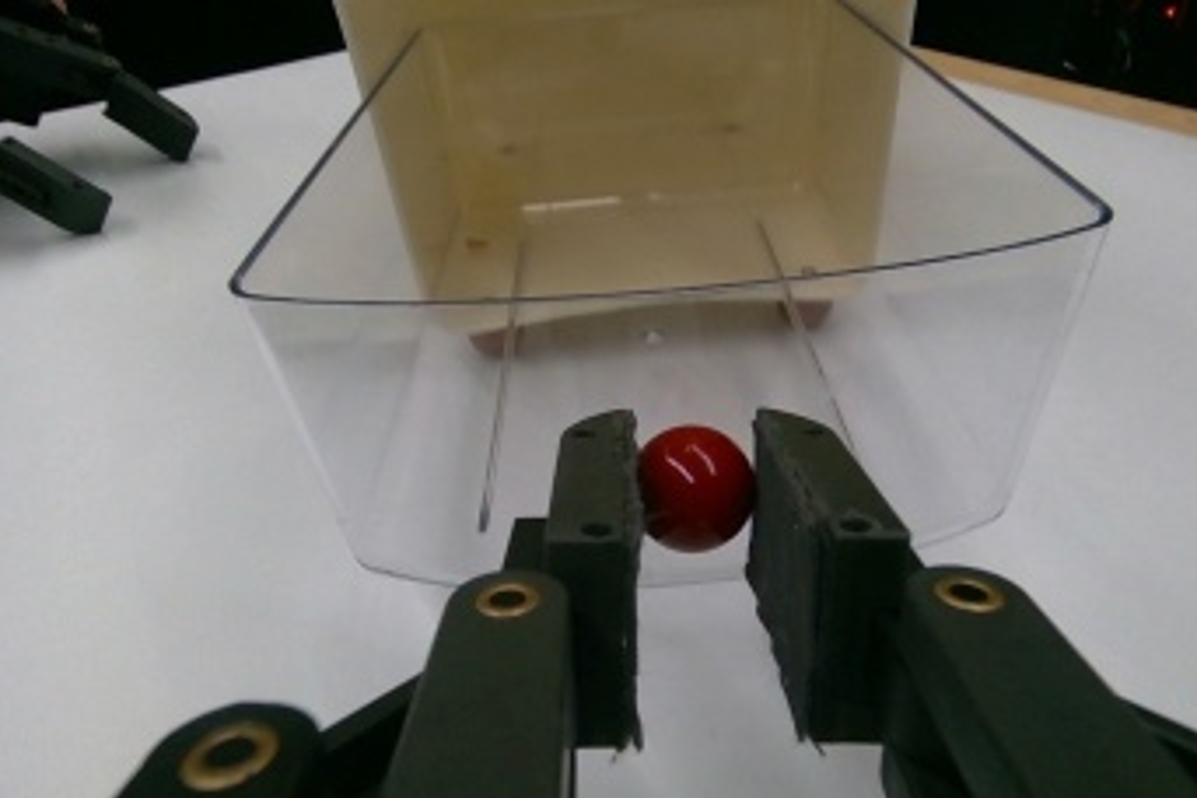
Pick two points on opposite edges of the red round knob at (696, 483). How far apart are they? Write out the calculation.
True size ~ 1.5 cm
Edges: (688, 429), (707, 546)
Apparent size = sqrt((707 - 688)**2 + (546 - 429)**2) = 119 px
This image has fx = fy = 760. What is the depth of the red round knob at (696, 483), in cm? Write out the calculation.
Depth = focal length * true size / apparent size = 760 * 1.5 / 119 = 9.6 cm
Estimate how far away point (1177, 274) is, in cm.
24.6
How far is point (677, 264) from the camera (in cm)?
26.8
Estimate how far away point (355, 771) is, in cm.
6.4
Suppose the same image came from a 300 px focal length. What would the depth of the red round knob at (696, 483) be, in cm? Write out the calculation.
Depth = focal length * true size / apparent size = 300 * 1.5 / 119 = 3.8 cm
